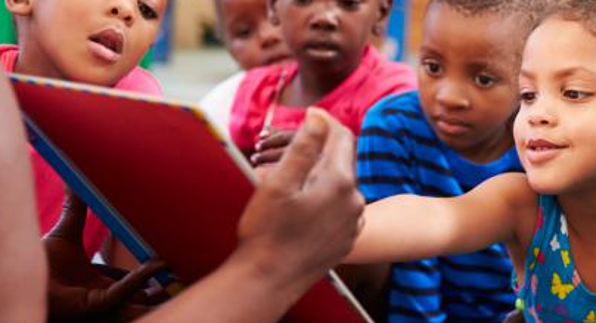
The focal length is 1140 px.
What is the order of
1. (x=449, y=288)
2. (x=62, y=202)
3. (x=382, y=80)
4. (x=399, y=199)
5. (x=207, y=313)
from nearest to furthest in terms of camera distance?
(x=207, y=313)
(x=399, y=199)
(x=62, y=202)
(x=449, y=288)
(x=382, y=80)

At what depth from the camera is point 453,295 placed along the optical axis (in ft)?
6.39

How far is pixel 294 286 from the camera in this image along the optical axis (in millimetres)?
876

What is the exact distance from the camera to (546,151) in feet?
4.53

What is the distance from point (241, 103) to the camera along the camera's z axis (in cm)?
254

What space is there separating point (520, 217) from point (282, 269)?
2.11 ft

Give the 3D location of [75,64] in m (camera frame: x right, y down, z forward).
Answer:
(-0.33, -0.15, 1.74)

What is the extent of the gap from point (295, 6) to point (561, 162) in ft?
3.98

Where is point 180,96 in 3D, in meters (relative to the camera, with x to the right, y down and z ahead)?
(-0.51, -0.29, 5.08)

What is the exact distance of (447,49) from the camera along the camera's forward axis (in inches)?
75.8

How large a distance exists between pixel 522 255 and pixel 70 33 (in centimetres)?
76

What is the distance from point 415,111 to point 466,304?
1.14ft

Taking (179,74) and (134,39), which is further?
(179,74)

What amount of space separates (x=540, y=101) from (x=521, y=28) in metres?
0.53

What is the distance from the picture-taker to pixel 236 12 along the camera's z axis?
3.05 metres

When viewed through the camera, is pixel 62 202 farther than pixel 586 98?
Yes

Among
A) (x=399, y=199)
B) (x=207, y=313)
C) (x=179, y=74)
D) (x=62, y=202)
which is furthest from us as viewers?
(x=179, y=74)

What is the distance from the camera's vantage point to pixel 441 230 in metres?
1.34

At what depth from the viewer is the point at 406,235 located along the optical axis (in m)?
1.31

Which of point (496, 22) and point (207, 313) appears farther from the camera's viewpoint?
point (496, 22)

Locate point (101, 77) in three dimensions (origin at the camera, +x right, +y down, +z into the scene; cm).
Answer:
(-30, -13, 175)

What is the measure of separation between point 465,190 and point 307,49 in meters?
0.61

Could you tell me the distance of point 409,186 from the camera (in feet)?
6.41
